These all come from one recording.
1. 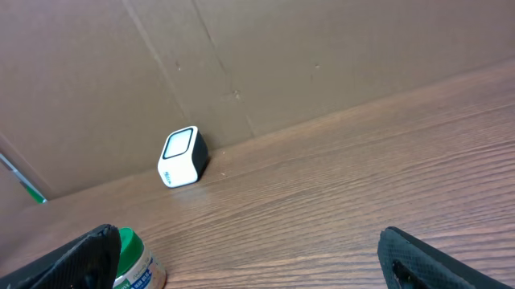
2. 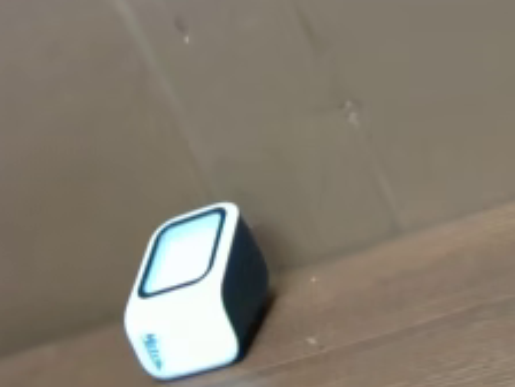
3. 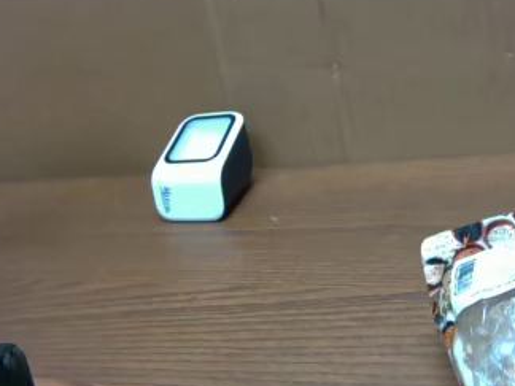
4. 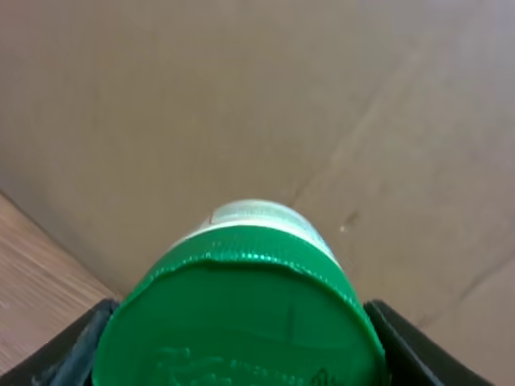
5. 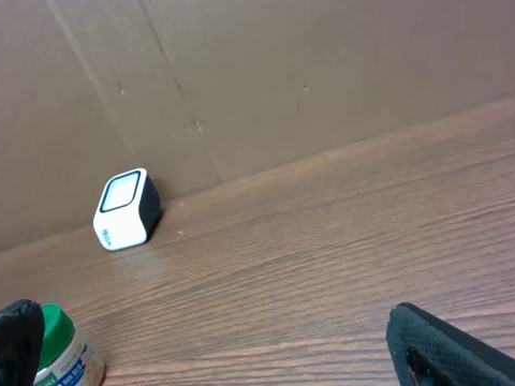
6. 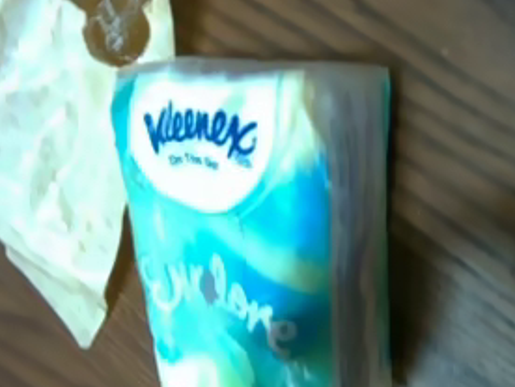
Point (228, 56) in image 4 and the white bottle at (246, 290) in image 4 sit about ten inches from each other.
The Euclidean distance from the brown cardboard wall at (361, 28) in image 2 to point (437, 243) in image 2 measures seven inches.
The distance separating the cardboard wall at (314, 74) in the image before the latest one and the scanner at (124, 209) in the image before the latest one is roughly fifteen inches.
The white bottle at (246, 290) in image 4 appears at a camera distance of three inches.
